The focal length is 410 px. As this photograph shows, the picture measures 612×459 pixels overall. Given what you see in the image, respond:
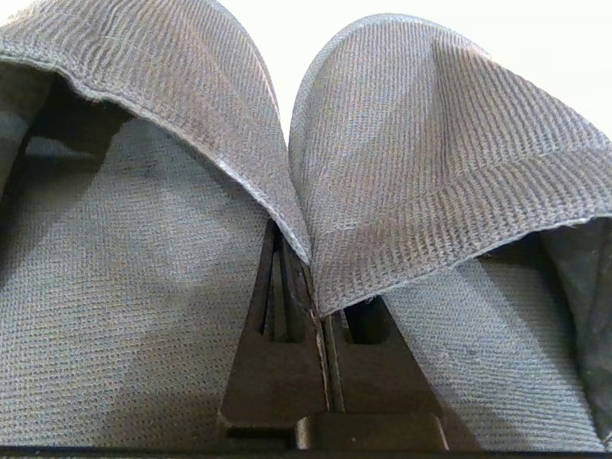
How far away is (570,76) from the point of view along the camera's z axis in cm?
49.6

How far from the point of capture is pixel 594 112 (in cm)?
51.2

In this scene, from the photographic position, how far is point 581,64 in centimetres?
49.5

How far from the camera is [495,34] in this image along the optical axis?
0.470m

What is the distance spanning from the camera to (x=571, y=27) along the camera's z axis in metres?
0.482

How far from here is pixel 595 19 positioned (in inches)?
19.07

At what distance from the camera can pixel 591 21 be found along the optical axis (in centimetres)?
48.4
